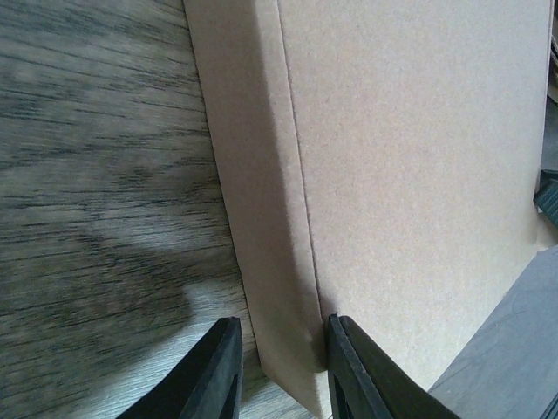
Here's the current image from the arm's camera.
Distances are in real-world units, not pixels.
Q1. If I drew a straight line from the point at (101, 221) to the point at (320, 264), how long would it be? A rough figure will do. Write numbers in words.
A1. Six centimetres.

Q2. Tell me how far into the scene the point at (466, 293) sits, measured from the camera. A rough figure will do. Write numbers in words.
A2. Sixteen centimetres.

Q3. Camera distance of the point at (450, 30)? A rough figure will do. Write numbers in words.
A3. Thirteen centimetres.

